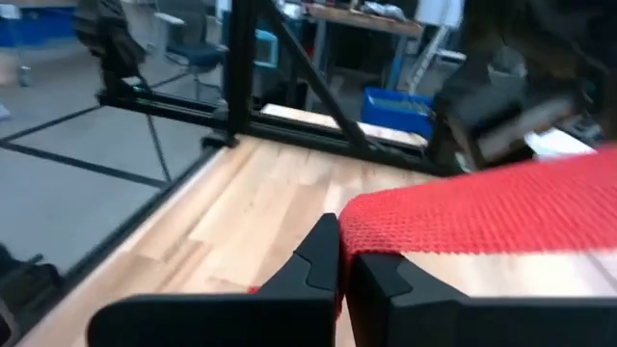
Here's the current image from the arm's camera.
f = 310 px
Input: Quick one: the point at (x=124, y=163) or the point at (x=47, y=273), which is farther out from the camera?
A. the point at (x=47, y=273)
B. the point at (x=124, y=163)
Output: B. the point at (x=124, y=163)
Input: Depth check: is the point at (x=336, y=73) in front of the point at (x=249, y=220) from the camera's point of view?
A. Yes
B. No
Output: B. No
Input: Give the depth of the point at (x=286, y=42) relative to the camera.
A. 46 centimetres
B. 74 centimetres
Output: A. 46 centimetres
Input: Ranking the point at (x=78, y=204) and the point at (x=384, y=85) by distance from the camera, which comes out farther?
A. the point at (x=78, y=204)
B. the point at (x=384, y=85)
Output: B. the point at (x=384, y=85)
